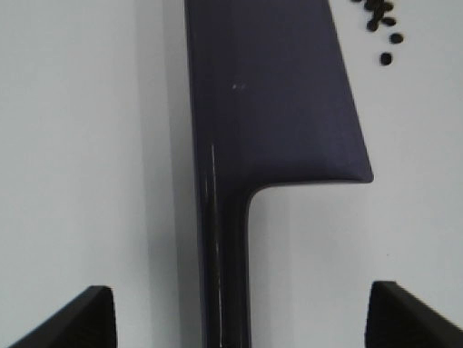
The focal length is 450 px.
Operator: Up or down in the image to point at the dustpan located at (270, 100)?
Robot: Up.
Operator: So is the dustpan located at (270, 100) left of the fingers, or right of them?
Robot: Right.
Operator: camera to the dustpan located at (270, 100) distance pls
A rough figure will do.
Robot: Around 312 millimetres.
